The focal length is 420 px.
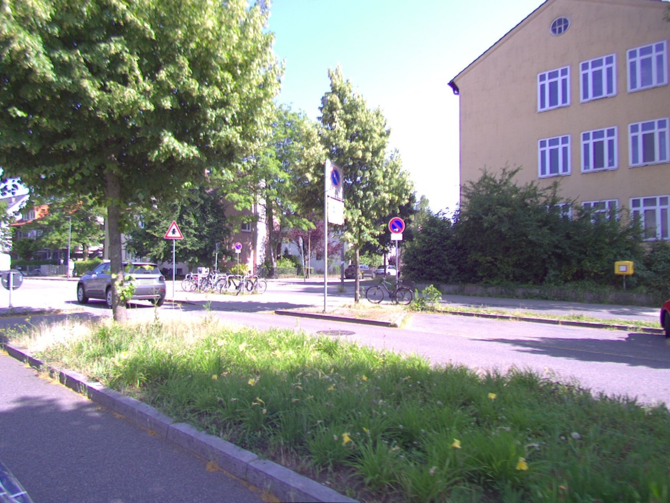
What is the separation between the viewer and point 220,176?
7.47 metres

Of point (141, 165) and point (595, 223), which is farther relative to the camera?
point (595, 223)

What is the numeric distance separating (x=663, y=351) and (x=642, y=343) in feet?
2.90

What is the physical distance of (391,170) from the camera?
1386 cm

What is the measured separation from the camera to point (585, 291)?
54.0ft

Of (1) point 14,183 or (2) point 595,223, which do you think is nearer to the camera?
(1) point 14,183

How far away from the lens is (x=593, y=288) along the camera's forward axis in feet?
53.5

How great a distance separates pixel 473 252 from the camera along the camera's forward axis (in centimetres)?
1909

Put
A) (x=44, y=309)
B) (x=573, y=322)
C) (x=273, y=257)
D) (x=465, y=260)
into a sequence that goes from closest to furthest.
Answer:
(x=573, y=322) → (x=44, y=309) → (x=465, y=260) → (x=273, y=257)

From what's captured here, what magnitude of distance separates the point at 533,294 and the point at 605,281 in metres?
2.49

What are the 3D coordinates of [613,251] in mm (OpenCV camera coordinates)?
(10452, 13, 16260)

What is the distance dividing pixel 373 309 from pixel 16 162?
33.3 ft

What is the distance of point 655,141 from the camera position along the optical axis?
20376 mm

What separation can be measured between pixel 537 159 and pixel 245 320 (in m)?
19.1

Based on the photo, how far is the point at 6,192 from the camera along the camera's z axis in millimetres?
6541

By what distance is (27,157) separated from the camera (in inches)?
259

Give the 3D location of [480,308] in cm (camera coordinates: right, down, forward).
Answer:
(528, 200, 1545)

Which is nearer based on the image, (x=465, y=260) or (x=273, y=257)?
(x=465, y=260)

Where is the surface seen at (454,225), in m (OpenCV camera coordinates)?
(6.29, -1.31, 22.29)

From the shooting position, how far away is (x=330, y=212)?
40.4 feet

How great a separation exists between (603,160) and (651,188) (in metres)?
2.45

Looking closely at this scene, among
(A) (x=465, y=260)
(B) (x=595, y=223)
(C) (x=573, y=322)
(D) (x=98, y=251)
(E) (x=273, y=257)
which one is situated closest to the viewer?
(C) (x=573, y=322)

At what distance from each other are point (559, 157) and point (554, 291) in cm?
916
